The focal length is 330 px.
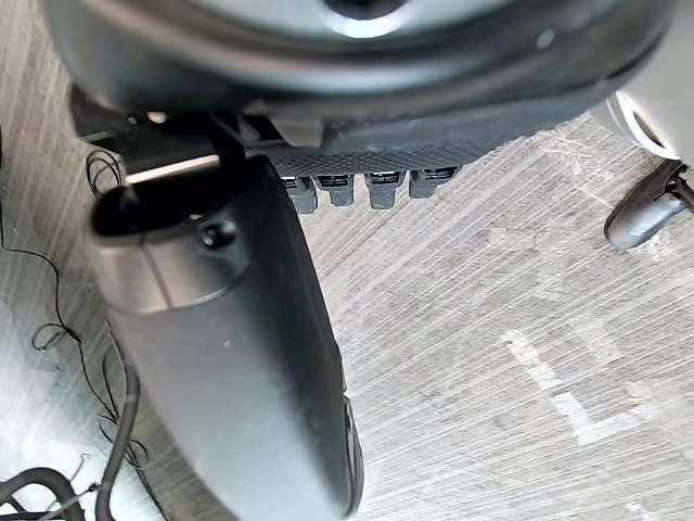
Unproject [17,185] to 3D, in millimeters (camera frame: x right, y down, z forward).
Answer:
(-1043, -255, 1016)

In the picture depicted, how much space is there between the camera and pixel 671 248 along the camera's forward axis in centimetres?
50.4

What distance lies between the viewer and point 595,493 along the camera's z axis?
27.95 inches

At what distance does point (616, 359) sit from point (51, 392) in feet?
6.603

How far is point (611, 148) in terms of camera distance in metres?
0.487

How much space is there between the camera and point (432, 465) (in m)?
0.847

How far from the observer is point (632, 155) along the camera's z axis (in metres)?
0.481

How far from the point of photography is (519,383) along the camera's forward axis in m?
0.683

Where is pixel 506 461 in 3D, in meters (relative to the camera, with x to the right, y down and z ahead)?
(0.361, 0.453, 0.763)

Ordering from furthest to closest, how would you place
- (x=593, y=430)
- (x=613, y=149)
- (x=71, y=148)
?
(x=71, y=148) > (x=593, y=430) > (x=613, y=149)

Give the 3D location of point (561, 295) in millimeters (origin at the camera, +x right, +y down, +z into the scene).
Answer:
(377, 53, 592)

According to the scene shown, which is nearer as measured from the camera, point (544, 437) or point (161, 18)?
point (161, 18)

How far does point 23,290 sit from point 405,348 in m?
1.428

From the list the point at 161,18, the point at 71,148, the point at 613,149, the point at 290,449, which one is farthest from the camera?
the point at 71,148

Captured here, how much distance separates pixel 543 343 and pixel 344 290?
0.416 metres

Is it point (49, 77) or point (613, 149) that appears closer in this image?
point (613, 149)

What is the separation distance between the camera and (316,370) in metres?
0.066

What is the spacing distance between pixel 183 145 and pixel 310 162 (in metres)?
0.040

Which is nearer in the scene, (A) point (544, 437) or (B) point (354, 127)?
(B) point (354, 127)

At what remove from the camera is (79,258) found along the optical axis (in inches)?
40.92

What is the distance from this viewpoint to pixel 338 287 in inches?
29.68

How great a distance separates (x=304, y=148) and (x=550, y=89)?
49 millimetres

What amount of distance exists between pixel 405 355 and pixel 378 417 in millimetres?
214
